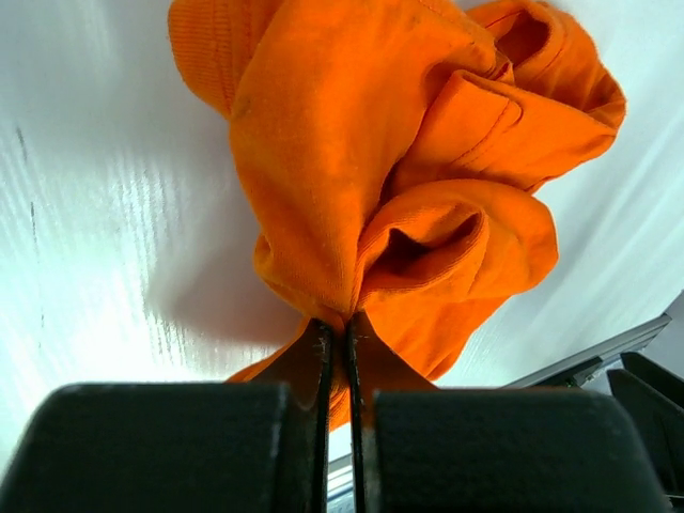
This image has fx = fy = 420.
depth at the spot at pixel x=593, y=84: 193 millimetres.
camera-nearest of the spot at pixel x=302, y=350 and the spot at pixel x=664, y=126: The spot at pixel x=302, y=350.
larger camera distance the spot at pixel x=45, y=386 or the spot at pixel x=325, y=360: The spot at pixel x=45, y=386.
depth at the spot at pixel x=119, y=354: 190 millimetres.
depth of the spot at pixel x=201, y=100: 139 millimetres.
